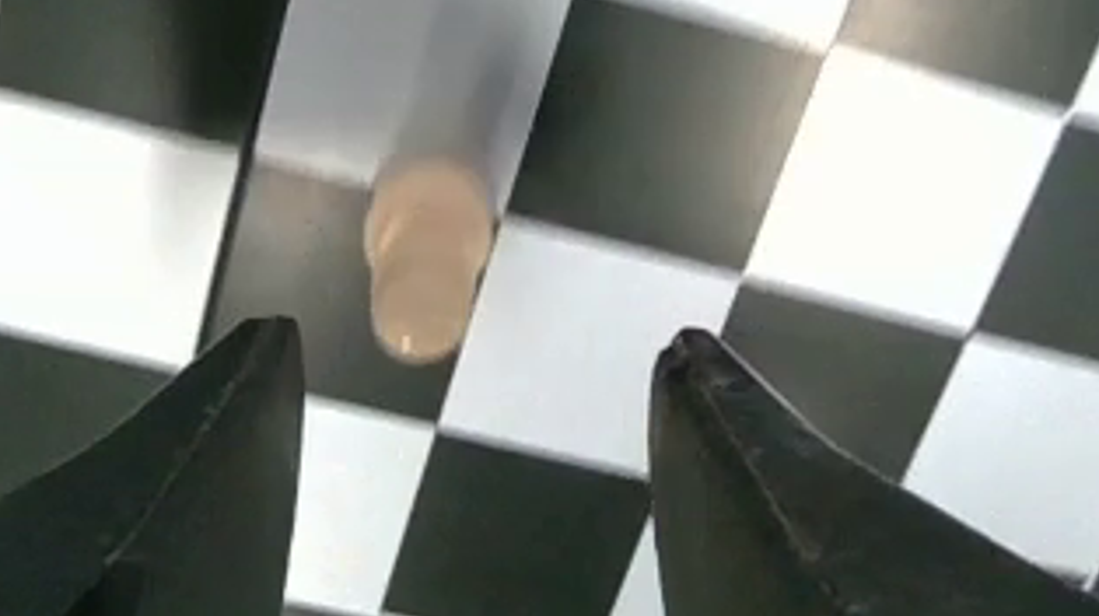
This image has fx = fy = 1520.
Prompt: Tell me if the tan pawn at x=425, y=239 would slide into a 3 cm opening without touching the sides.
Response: yes

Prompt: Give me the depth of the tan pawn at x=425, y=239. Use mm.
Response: 179 mm

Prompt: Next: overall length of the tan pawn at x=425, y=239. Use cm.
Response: 2.4 cm

